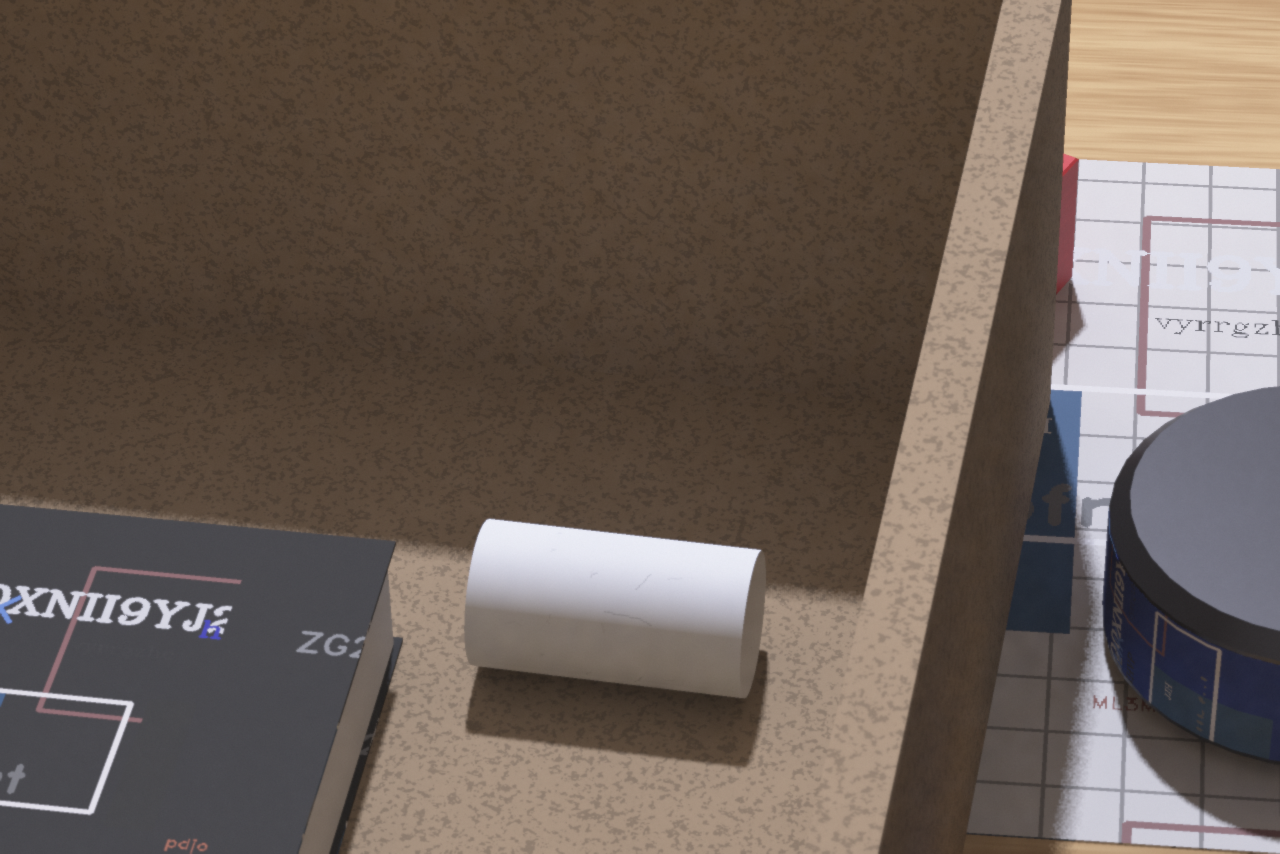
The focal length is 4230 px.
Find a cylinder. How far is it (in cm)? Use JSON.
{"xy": [615, 608], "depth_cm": 82.9}
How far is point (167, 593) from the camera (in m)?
0.83
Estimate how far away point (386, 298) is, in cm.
92.4
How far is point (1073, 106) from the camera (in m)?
1.00
